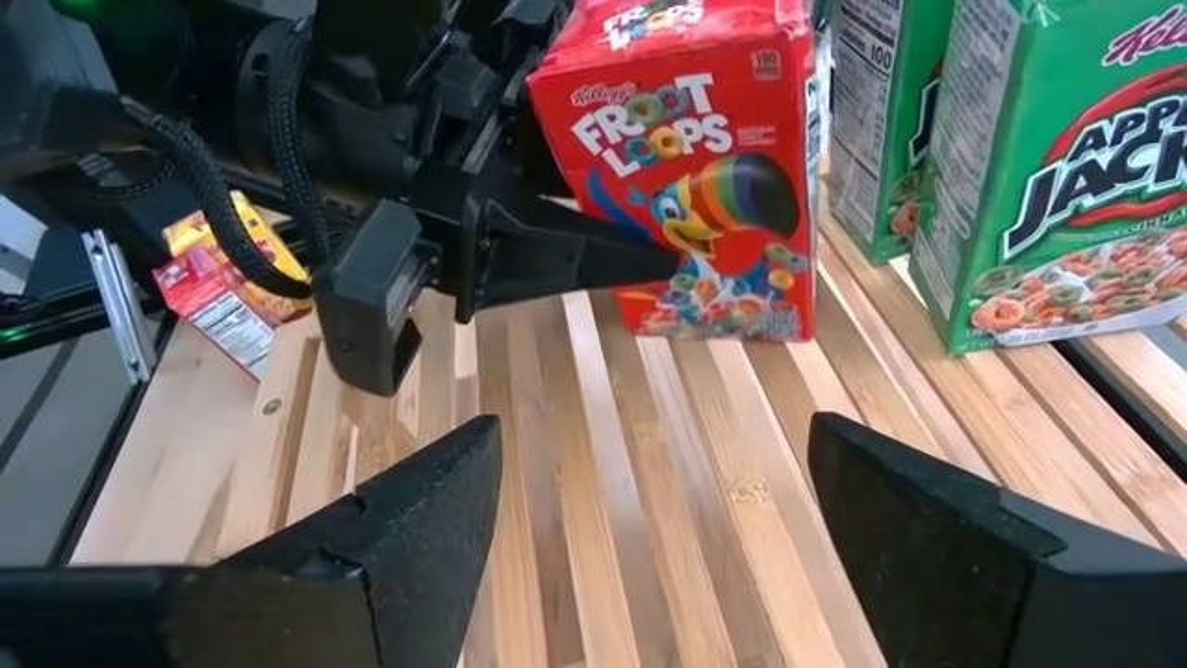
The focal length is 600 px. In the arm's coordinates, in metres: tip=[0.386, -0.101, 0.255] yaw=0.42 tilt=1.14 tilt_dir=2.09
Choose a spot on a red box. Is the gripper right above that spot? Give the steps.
Red box: at (674, 82)
Going straight down, the gripper lands at: (712, 619)
Gap right in the picture ≈ 0.013 m, ignoring height (the point only appears left of the landing spot because of the viewpoint)
Gap up in the picture ≈ 0.098 m
Picture right, in the arm's axes = (cos(yaw), sin(yaw)) = (cos(0.42), sin(0.42)) = (0.913, 0.408)
Picture up, in the arm's axes = (-sin(yaw), cos(yaw)) = (-0.408, 0.913)
Move = gap right × picture right + gap up × picture up = 0.013 × (0.913, 0.408) + 0.098 × (-0.408, 0.913) = (-0.028, 0.095) m
New position = tip + move = (0.386, -0.101) + (-0.028, 0.095) = (0.358, -0.006) m
Length of the move = √((-0.028)² + 0.095²) = 0.099 m
Lined up (within 0.02 m)? 0.099 ≥ 0.02, so no
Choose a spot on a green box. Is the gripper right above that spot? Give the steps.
Green box: at (1048, 253)
Going straight down, the gripper lands at: (712, 619)
Gap right in the picture ≈ 0.113 m
Gap up in the picture ≈ 0.076 m
Picture right, in the arm's axes = (cos(yaw), sin(yaw)) = (cos(0.42), sin(0.42)) = (0.913, 0.408)
Picture up, in the arm's axes = (-sin(yaw), cos(yaw)) = (-0.408, 0.913)
Move = gap right × picture right + gap up × picture up = 0.113 × (0.913, 0.408) + 0.076 × (-0.408, 0.913) = (0.072, 0.115) m
New position = tip + move = (0.386, -0.101) + (0.072, 0.115) = (0.458, 0.014) m
Length of the move = √(0.072² + 0.115²) = 0.136 m
Lined up (within 0.02 m)? 0.136 ≥ 0.02, so no
